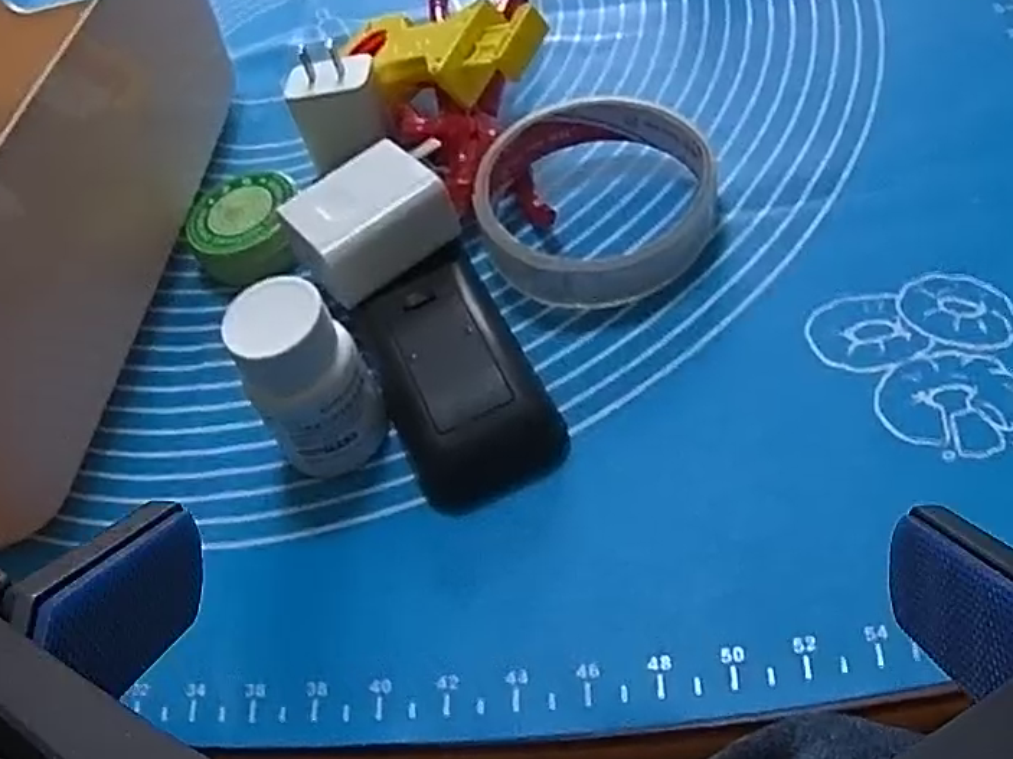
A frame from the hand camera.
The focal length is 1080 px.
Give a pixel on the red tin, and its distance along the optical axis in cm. red tin not found
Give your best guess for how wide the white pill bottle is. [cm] 3.7
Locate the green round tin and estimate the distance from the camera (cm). column 244, row 229, 40.8 cm
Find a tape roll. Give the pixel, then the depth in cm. column 600, row 200, 40.7 cm
